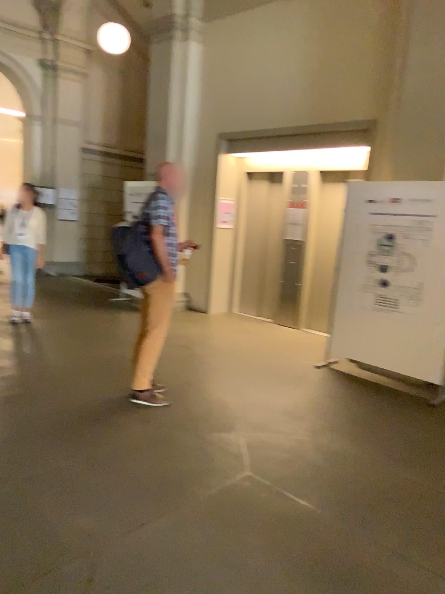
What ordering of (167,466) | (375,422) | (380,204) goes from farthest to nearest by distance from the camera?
1. (380,204)
2. (375,422)
3. (167,466)

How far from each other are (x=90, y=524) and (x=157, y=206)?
7.22 feet

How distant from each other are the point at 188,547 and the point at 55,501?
742mm

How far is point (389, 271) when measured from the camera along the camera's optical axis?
470cm

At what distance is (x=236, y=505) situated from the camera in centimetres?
257

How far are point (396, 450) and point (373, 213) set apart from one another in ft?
7.88

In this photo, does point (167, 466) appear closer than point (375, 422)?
Yes

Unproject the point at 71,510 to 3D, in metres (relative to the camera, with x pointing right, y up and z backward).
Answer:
(-0.75, -1.06, -2.42)

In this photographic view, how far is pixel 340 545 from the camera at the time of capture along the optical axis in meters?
2.31

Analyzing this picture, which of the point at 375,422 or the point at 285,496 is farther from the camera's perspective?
the point at 375,422

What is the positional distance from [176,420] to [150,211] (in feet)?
5.06

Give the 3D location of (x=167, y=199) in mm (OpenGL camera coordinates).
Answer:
(-430, 727, -3732)

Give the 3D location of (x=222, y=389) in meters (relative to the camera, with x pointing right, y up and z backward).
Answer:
(-0.01, -0.82, -4.27)

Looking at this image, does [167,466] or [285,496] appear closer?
[285,496]

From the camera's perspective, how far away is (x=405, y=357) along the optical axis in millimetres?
4637

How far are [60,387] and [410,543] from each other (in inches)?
110

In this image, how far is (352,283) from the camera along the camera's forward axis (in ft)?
16.3

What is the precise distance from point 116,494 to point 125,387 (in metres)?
1.61

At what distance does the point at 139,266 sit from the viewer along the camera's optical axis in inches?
141

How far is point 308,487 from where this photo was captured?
2.80m

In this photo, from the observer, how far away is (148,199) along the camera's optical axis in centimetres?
369

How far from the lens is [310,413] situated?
388 centimetres

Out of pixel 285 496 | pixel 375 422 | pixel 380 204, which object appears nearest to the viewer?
pixel 285 496
